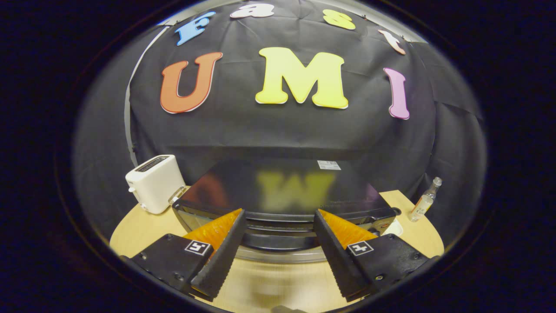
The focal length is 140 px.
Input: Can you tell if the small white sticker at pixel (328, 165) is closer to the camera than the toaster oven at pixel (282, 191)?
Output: no
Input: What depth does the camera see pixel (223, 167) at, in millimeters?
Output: Pixel (223, 167) sits about 288 millimeters away.
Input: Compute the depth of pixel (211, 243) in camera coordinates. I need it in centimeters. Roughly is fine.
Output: About 7 centimeters.
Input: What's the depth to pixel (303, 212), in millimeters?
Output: Around 164 millimeters.
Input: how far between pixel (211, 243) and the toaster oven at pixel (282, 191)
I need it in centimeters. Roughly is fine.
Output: Looks like 15 centimeters.
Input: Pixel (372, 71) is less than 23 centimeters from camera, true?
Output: no
